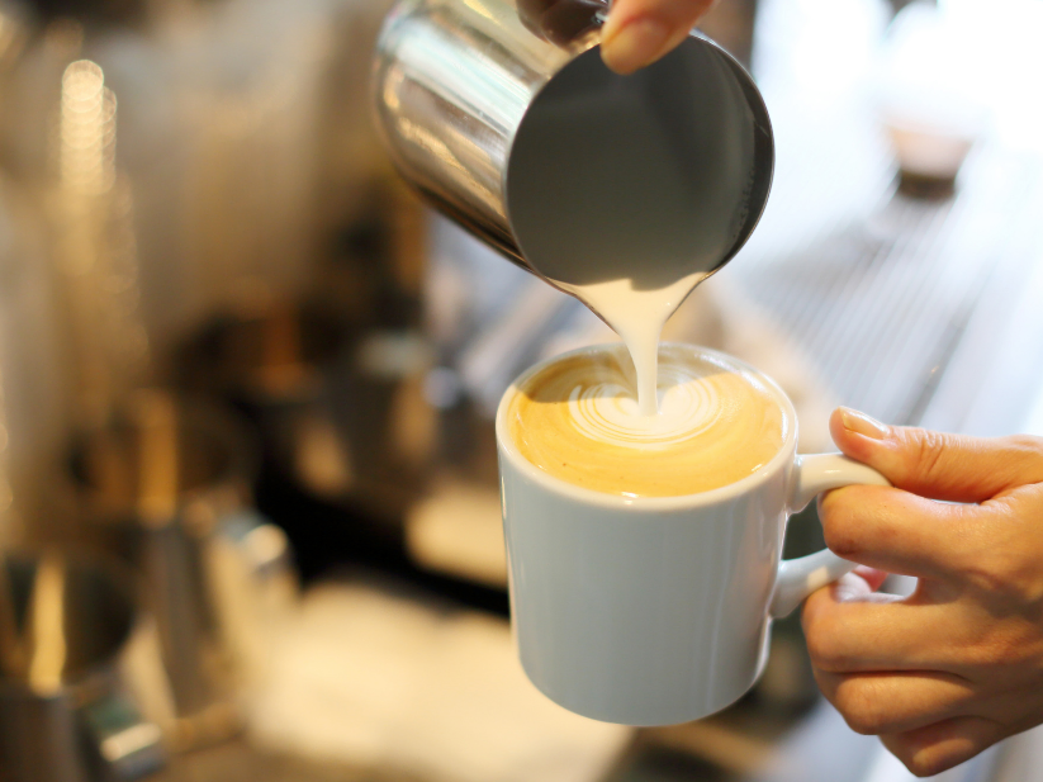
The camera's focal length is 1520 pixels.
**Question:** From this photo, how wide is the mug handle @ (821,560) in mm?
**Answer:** 24 mm

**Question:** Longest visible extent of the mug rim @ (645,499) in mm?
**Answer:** 78 mm

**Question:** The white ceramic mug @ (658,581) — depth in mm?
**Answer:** 399 mm

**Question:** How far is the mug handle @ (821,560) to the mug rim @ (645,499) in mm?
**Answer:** 83 mm

